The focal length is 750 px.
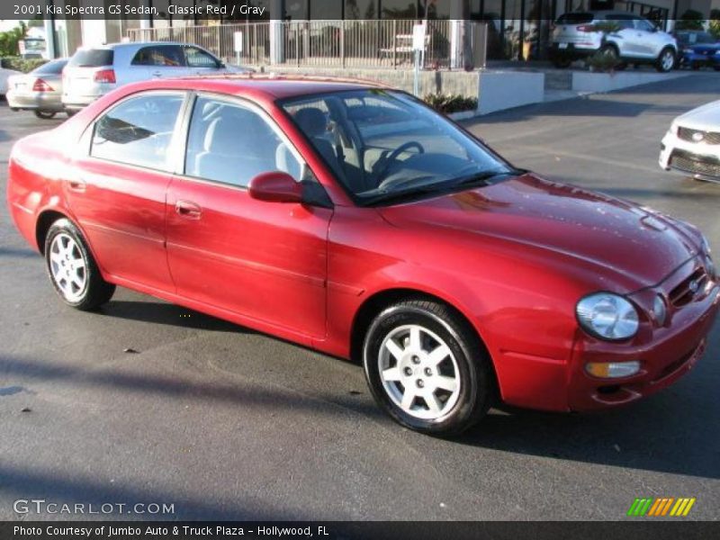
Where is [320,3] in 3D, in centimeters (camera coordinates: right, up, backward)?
(-138, 938, -2653)

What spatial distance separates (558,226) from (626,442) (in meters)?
1.09

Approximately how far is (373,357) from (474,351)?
0.58 meters

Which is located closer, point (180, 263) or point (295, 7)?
point (180, 263)

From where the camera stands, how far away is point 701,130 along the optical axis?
28.8 ft

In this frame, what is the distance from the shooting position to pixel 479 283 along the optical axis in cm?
336

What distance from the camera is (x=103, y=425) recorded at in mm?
3828

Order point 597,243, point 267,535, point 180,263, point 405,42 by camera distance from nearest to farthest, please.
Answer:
point 267,535 < point 597,243 < point 180,263 < point 405,42

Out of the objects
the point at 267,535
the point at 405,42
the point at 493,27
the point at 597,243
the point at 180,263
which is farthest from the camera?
the point at 493,27

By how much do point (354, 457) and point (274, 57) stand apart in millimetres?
20212

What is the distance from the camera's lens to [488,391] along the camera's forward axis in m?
3.48

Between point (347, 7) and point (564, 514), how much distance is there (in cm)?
2532

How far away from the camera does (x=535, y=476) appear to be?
3.35 m

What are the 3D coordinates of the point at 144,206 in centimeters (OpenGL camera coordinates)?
(-133, 39, -464)

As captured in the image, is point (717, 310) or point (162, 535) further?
point (717, 310)

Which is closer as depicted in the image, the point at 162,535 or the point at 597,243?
the point at 162,535

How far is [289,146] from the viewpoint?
13.4 ft

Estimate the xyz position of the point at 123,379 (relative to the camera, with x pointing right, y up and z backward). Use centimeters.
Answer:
(-136, -63, -436)

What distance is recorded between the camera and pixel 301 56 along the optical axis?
2155cm

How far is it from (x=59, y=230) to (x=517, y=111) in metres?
14.4

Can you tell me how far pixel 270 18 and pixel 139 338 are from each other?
887 inches

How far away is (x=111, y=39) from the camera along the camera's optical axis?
2984 centimetres

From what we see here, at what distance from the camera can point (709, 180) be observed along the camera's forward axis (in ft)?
28.7
